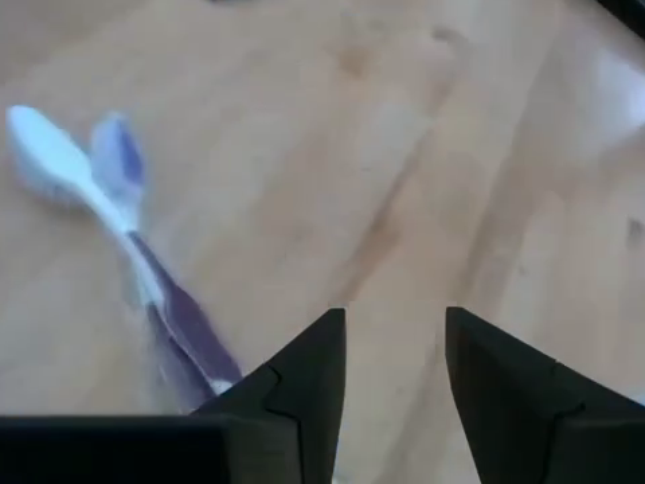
Aligning the claw with the purple toothbrushes at x=140, y=256 in the gripper's frame takes 8 centimeters left and 0 centimeters up.
Counting only the direction the gripper points, the purple toothbrushes at x=140, y=256 are ahead of the jaw tips by 4 centimeters.
